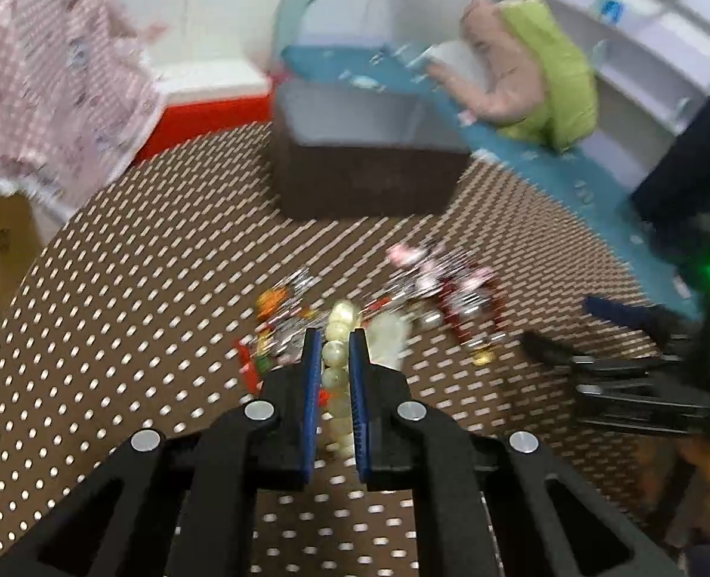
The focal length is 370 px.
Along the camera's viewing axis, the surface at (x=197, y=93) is 98.1 centimetres out.
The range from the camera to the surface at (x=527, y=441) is 7.1 centimetres.
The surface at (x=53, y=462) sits 11.8 centimetres from the camera.
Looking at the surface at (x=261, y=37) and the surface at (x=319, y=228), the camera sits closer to the surface at (x=319, y=228).
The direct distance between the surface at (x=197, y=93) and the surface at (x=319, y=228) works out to 103.9 centimetres.
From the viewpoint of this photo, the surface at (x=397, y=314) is 22.3 centimetres away.
